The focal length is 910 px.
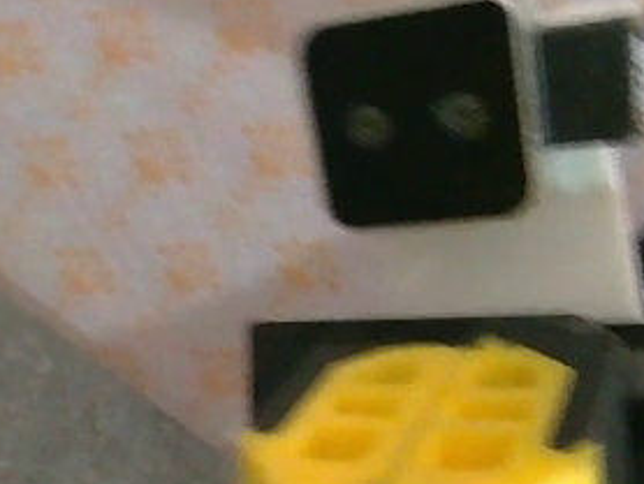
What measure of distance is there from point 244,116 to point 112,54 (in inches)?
4.40

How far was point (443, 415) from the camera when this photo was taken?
130mm

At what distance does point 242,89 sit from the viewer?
67.1cm

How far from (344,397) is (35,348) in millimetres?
591

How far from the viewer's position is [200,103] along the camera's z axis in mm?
680

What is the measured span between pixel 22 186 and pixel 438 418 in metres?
0.66

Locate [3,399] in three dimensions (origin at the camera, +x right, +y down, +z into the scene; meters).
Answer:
(-0.226, 0.112, 0.626)

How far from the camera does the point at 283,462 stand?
12.4 centimetres

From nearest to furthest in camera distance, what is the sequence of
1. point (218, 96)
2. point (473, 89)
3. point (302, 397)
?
point (302, 397) → point (473, 89) → point (218, 96)

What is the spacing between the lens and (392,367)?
6.03 inches

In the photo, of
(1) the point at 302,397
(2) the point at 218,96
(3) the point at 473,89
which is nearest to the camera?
(1) the point at 302,397

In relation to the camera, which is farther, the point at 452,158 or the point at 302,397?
the point at 452,158

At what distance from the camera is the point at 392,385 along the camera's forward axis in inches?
5.70

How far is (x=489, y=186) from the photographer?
0.18 m

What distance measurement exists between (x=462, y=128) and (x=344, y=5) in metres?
0.49

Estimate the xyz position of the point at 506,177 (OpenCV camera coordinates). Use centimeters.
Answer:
(3.4, -1.2, 17.5)

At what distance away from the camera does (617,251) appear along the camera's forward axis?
179 millimetres

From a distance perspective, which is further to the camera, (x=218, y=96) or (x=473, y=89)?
(x=218, y=96)

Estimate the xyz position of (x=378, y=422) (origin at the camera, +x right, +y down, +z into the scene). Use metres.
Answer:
(0.008, 0.026, 0.131)

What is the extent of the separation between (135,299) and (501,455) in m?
0.65

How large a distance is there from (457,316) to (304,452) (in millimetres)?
68

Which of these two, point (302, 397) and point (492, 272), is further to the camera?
point (492, 272)

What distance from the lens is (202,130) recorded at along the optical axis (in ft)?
2.25
